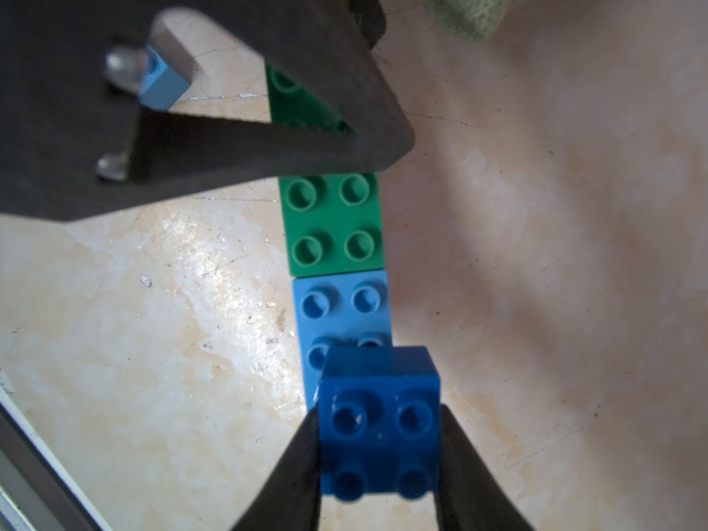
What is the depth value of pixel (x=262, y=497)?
6.5 cm.
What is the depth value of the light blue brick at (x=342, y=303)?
10.3 cm.
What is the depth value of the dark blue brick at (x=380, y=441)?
8.2 cm.
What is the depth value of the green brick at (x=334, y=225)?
10.0 cm.
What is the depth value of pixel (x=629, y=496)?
18.0 cm.
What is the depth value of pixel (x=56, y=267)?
18.8 cm.
